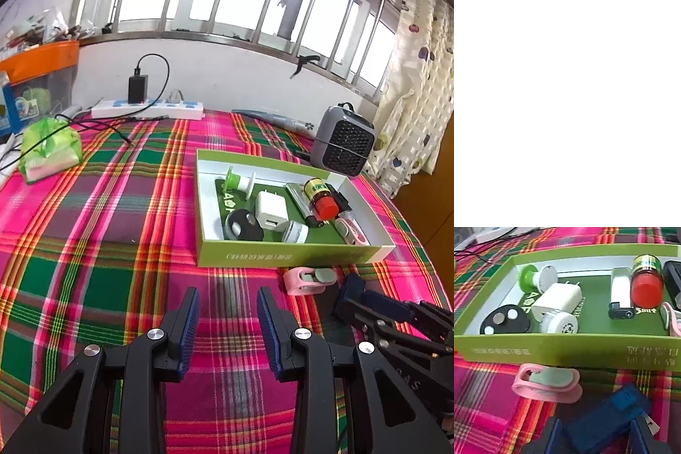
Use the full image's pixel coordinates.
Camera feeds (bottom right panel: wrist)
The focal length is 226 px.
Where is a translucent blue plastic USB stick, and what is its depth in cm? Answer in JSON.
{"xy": [608, 423], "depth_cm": 12.4}
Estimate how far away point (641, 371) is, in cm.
15.7
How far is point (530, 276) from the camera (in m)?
0.217
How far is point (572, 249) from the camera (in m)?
0.231
